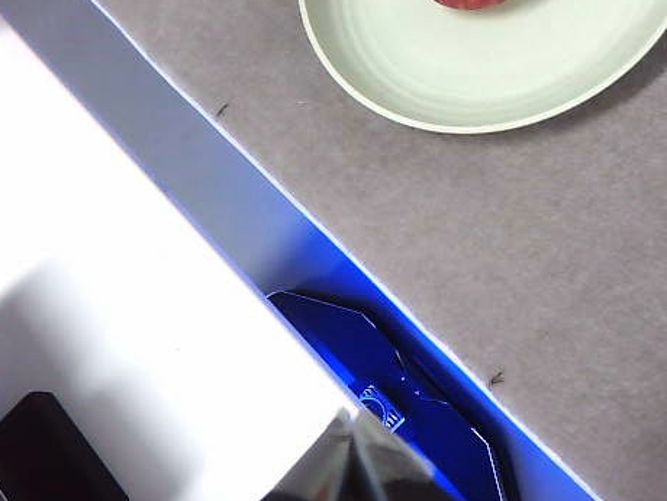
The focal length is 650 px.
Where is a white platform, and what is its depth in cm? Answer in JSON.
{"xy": [68, 263], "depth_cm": 39.0}
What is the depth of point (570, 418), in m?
0.311
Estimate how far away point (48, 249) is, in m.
0.396
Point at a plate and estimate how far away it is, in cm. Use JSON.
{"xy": [486, 60], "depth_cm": 34.2}
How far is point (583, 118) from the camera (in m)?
0.330
